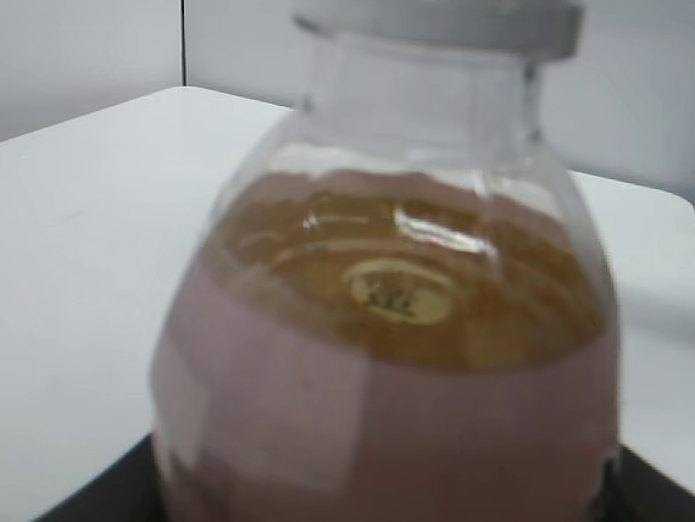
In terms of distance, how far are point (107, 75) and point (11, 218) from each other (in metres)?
0.274

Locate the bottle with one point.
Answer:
(384,376)

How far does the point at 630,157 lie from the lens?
0.477 meters

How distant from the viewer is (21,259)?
0.287m

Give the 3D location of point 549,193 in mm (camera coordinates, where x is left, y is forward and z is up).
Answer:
(-149, 438, 50)

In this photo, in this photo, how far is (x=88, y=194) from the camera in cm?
35.5

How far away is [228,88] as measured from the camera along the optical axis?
600 mm

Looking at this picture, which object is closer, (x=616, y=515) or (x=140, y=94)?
(x=616, y=515)

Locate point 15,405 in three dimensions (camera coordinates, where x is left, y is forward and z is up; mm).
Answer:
(113, 209, -49)

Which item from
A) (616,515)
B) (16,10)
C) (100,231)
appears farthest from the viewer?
(16,10)

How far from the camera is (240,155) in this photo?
444 millimetres

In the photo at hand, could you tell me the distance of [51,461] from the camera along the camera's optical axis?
191 mm

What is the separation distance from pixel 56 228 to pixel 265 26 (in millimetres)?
325

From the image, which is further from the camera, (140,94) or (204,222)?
(140,94)

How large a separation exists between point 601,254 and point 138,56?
45.0 centimetres

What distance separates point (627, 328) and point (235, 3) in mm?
454

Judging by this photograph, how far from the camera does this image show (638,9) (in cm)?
43.3

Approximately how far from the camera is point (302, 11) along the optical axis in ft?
1.770
